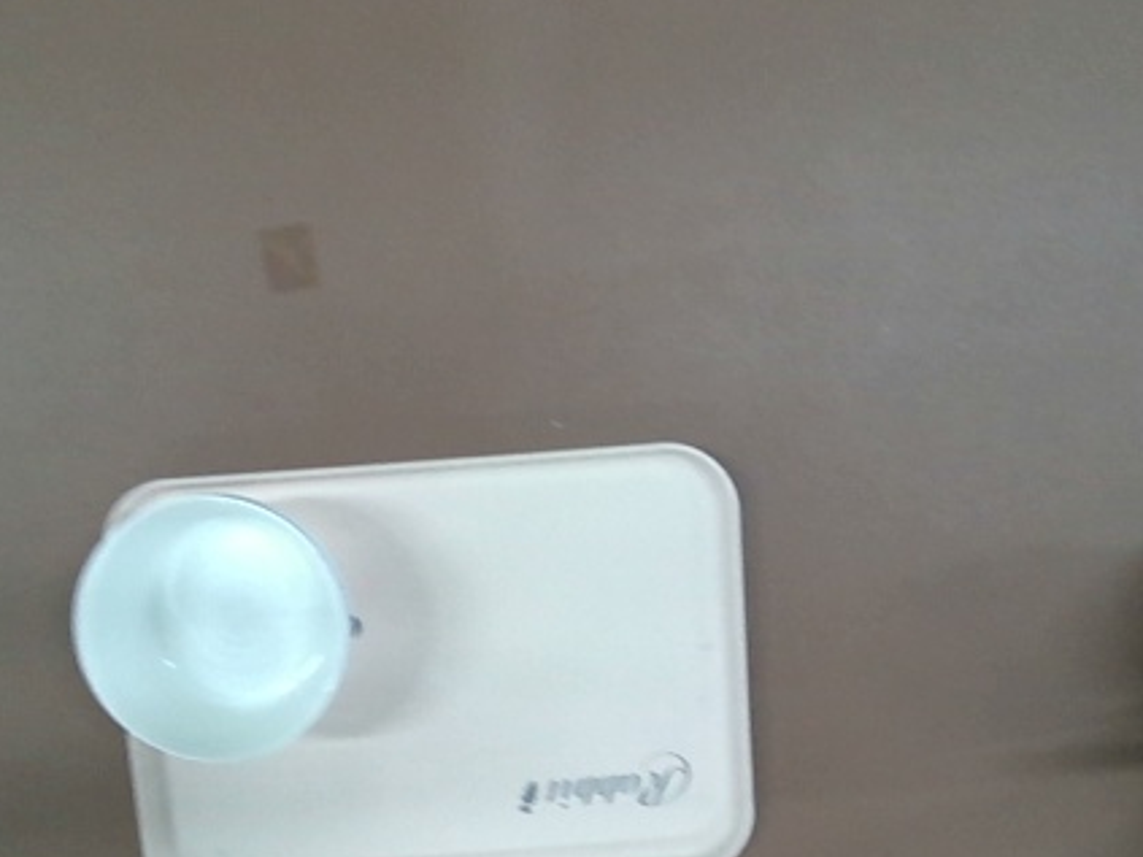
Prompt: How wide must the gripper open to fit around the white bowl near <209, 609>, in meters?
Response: about 0.12 m

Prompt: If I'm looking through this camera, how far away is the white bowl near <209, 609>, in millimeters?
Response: about 502 mm

